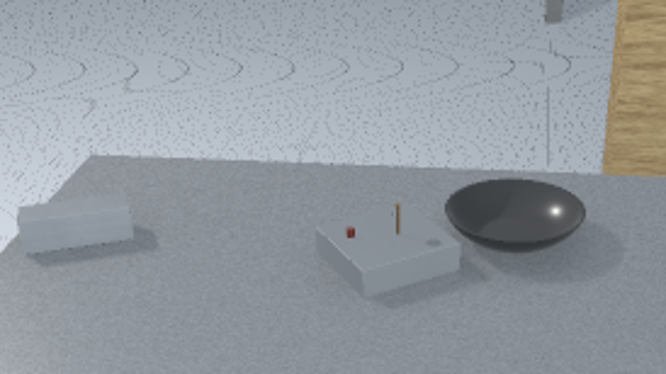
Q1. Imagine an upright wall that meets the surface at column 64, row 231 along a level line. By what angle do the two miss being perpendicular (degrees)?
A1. 90

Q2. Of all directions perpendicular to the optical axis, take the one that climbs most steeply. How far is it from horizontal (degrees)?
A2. 64

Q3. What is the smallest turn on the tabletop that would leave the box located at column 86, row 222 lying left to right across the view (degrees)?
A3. 13

